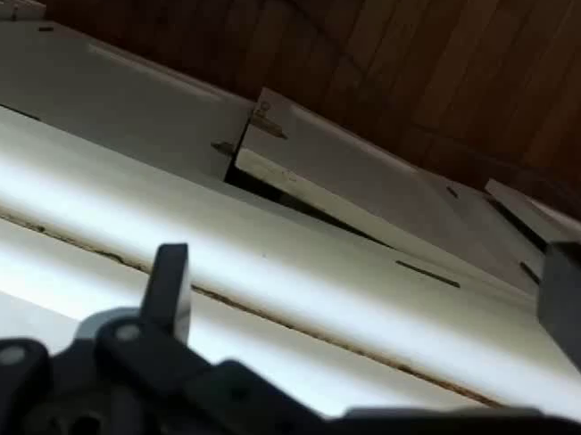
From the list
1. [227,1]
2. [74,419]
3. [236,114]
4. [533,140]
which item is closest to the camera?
[74,419]

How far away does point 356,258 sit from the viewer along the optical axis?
0.404 meters

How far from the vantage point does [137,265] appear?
38.1 centimetres

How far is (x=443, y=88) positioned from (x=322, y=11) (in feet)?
0.913

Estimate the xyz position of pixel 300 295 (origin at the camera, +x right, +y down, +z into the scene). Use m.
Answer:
(0.005, 0.046, 0.387)

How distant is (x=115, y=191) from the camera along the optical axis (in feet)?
1.222

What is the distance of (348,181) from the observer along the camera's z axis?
0.731 m

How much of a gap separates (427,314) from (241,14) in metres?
0.971

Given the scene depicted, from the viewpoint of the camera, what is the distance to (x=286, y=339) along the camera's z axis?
38.9 cm

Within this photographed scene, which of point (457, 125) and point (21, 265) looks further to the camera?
point (457, 125)

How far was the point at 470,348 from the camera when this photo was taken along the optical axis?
398 millimetres

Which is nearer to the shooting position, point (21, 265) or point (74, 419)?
point (74, 419)

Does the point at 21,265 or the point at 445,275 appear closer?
the point at 21,265

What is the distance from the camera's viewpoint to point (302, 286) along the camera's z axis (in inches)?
15.19

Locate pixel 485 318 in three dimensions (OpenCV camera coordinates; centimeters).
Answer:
(11.7, 6.1, 40.8)

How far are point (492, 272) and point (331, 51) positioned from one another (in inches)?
27.99

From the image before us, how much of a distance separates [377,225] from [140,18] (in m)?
0.817

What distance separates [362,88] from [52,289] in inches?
39.22

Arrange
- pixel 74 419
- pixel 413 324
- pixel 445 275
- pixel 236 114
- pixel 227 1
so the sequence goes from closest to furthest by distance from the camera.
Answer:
1. pixel 74 419
2. pixel 413 324
3. pixel 445 275
4. pixel 236 114
5. pixel 227 1

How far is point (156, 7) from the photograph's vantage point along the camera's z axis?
1235 millimetres

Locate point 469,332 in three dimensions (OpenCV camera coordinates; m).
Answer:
(0.105, 0.068, 0.400)

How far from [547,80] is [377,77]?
0.324m

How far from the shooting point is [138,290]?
0.376 metres
